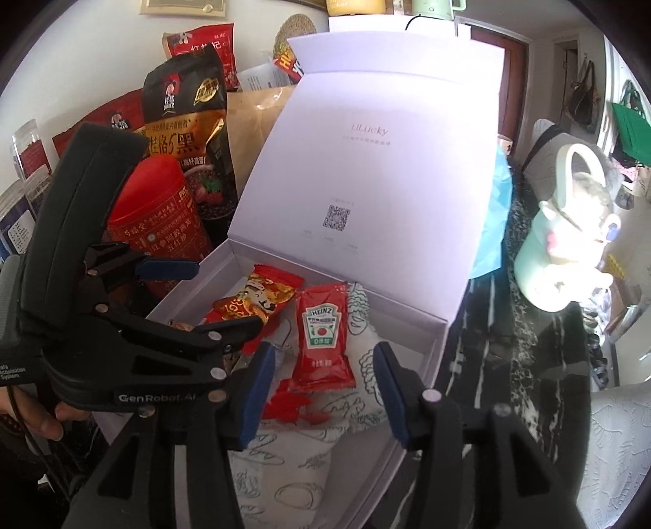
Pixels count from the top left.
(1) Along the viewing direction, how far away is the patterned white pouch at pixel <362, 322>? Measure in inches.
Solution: 6.4 in.
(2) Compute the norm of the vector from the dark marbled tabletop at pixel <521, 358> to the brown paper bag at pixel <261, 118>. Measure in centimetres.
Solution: 41.4 cm
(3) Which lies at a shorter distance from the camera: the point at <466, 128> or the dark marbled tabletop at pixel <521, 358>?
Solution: I'd say the point at <466, 128>.
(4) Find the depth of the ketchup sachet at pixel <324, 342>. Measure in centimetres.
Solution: The camera is 14.7 cm from the ketchup sachet at pixel <324, 342>.
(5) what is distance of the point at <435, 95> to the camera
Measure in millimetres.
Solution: Its depth is about 165 mm.
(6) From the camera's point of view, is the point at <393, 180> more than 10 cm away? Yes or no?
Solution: Yes
